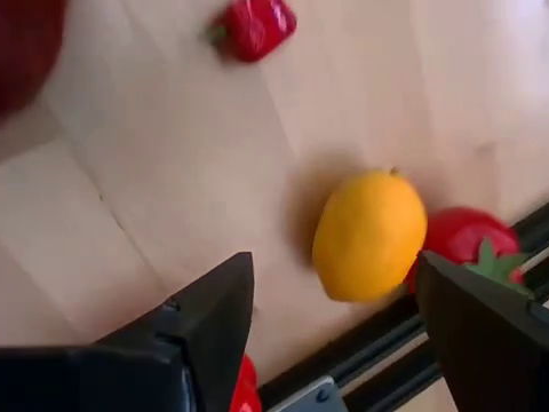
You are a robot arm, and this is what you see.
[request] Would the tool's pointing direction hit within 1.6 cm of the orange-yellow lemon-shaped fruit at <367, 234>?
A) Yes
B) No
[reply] B
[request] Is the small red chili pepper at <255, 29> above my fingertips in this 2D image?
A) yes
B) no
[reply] A
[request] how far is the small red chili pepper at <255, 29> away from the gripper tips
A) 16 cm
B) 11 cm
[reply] B
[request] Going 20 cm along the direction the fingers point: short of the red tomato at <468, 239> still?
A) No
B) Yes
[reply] A
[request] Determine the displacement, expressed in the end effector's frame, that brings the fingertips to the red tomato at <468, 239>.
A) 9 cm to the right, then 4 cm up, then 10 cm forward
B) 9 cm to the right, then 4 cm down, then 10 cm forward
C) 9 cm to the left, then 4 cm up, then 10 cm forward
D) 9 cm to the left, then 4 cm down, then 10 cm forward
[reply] B
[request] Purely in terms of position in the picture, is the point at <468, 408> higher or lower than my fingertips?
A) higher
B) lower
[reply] B
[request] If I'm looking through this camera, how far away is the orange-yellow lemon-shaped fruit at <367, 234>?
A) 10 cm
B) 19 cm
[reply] B
